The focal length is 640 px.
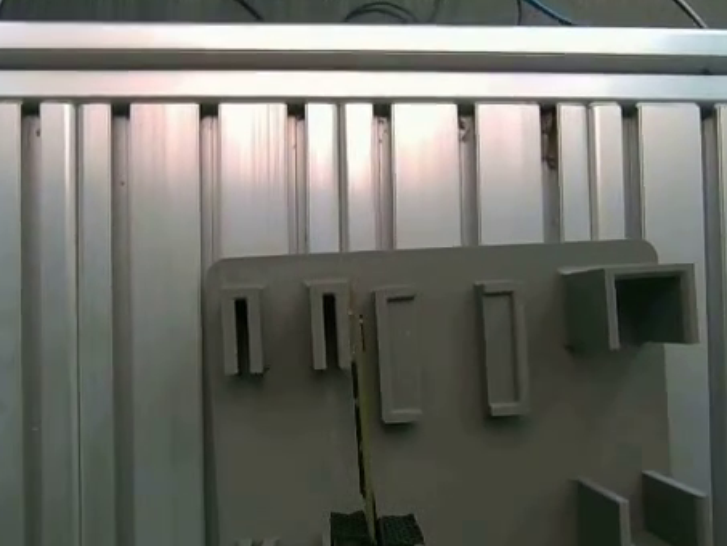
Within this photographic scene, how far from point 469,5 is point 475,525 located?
109.6cm

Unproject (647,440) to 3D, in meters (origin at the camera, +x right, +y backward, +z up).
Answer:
(0.130, -0.294, -0.077)

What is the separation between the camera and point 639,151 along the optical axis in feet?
1.027

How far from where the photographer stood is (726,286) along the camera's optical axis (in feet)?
1.022

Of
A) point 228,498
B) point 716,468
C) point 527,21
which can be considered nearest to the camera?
point 228,498

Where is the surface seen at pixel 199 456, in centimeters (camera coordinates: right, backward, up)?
(-7.3, -27.7, -8.2)

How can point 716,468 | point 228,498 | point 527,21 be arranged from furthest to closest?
point 527,21
point 716,468
point 228,498

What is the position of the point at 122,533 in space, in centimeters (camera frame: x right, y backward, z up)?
(-10.7, -27.2, -11.6)

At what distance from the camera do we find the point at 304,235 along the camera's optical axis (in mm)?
294

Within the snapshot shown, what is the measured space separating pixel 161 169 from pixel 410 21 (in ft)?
3.255

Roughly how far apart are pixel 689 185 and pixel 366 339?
174 millimetres

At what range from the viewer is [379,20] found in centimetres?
116.8

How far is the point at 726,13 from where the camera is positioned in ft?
4.117

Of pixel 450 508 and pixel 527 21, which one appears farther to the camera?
pixel 527 21

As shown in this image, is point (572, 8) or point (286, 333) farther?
point (572, 8)

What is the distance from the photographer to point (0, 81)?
0.917ft

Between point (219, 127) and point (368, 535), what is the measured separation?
205mm

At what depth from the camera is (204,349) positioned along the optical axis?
0.930 ft

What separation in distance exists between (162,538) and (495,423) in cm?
15.7

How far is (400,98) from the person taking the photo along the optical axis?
30.1cm

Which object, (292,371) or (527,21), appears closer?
(292,371)

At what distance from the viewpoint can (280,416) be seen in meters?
0.276

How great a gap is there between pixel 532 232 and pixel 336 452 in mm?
136
